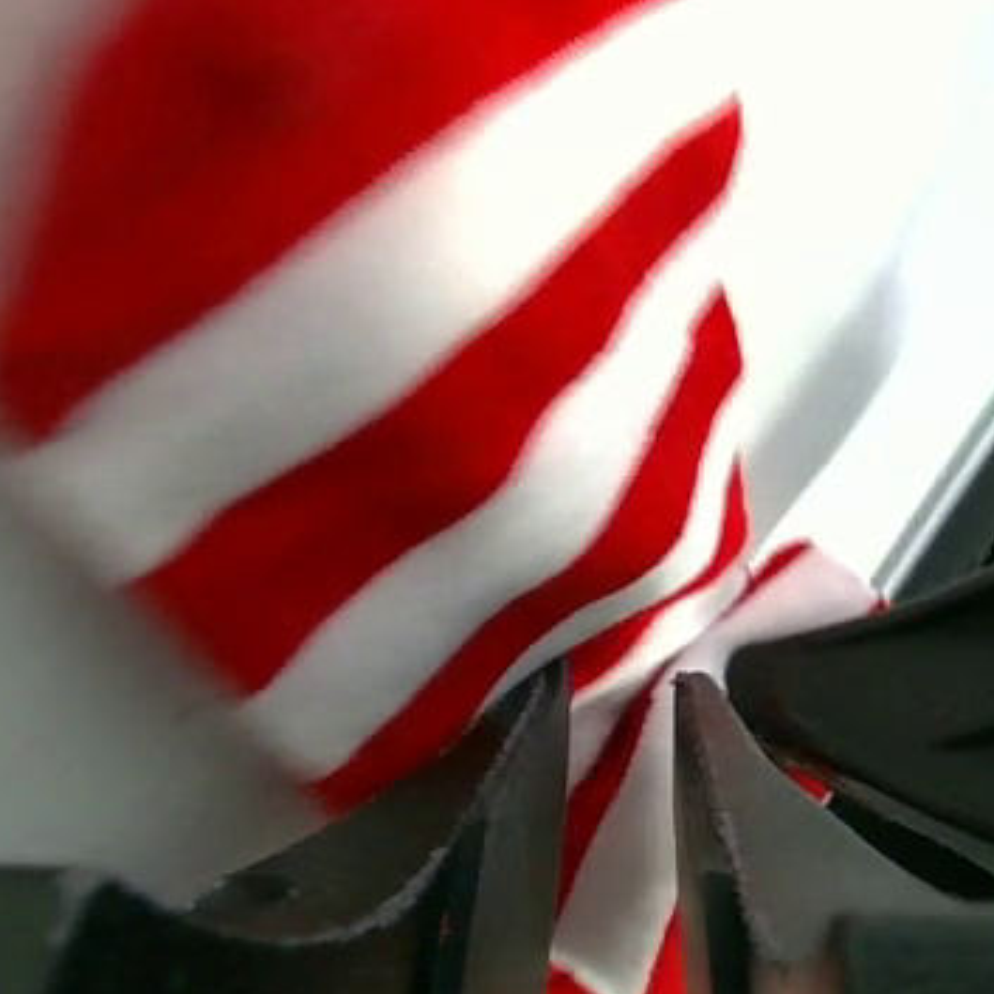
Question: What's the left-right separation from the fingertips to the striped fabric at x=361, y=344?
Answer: About 1.8 cm left, I think.

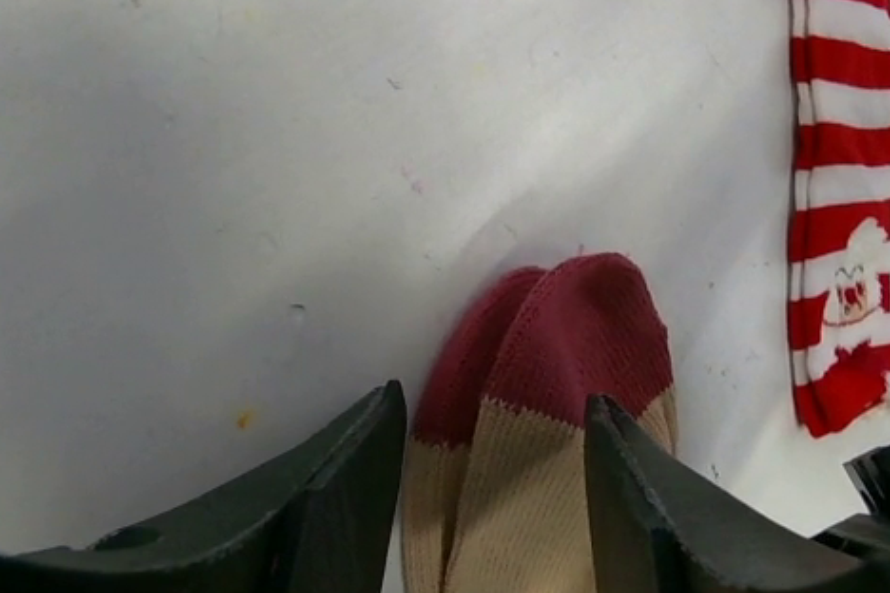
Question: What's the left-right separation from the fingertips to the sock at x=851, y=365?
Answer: About 14.0 cm right, I think.

